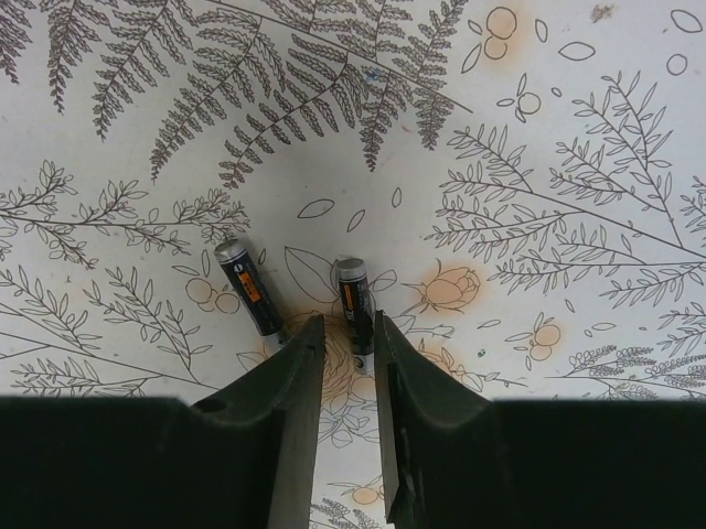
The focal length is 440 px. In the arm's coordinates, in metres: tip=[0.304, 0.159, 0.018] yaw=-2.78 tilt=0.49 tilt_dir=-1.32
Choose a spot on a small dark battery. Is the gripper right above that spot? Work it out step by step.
Small dark battery: pixel (351, 274)
Where the gripper would land: (349, 323)
Offset right in the picture ≈ 0.000 m
Offset up in the picture ≈ 0.018 m
Picture right, in the arm's axes = (cos(yaw), sin(yaw)) = (cos(-2.78), sin(-2.78)) = (-0.935, -0.354)
Picture up, in the arm's axes = (-sin(yaw), cos(yaw)) = (0.354, -0.935)
Move = offset right × picture right + offset up × picture up = 0.000 × (-0.935, -0.354) + 0.018 × (0.354, -0.935) = (0.006, -0.017) m
Goal = tip + move = (0.304, 0.159) + (0.006, -0.017) = (0.310, 0.142) m
Distance to move = √(0.006² + (-0.017)²) = 0.018 m
Lined up (within 0.02 m)? 0.018 < 0.02, so yes
